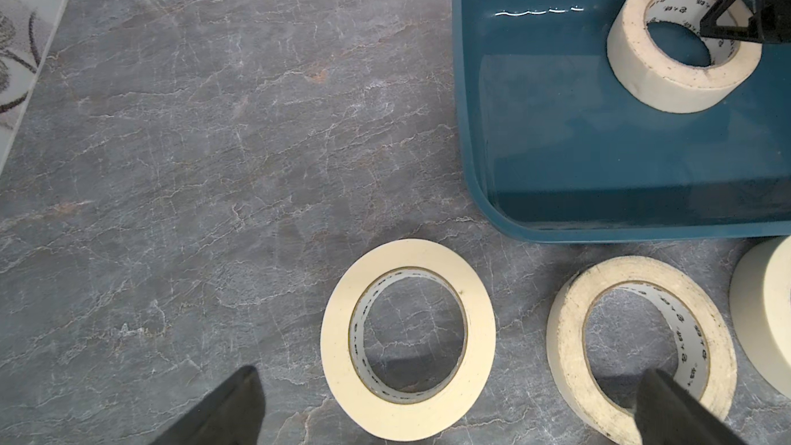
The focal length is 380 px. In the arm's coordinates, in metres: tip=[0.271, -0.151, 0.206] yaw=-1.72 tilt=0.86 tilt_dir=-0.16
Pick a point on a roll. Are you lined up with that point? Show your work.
Roll: pixel (398, 415)
Spot straight below the gripper: (442, 357)
Error right in the picture ≈ -0.027 m
Error up in the picture ≈ -0.028 m
Picture right, in the arm's axes = (cos(yaw), sin(yaw)) = (cos(-1.72), sin(-1.72)) = (-0.149, -0.989)
Picture up, in the arm's axes = (-sin(yaw), cos(yaw)) = (0.989, -0.149)
Move = error right · picture right + error up · picture up = -0.027 · (-0.149, -0.989) + (-0.028) · (0.989, -0.149) = (-0.024, 0.031) m
Target = tip + move = (0.271, -0.151) + (-0.024, 0.031) = (0.247, -0.120) m
Distance to move = √((-0.024)² + 0.031²) = 0.039 m
Lined up (within 0.02 m)? 0.039 ≥ 0.02, so no
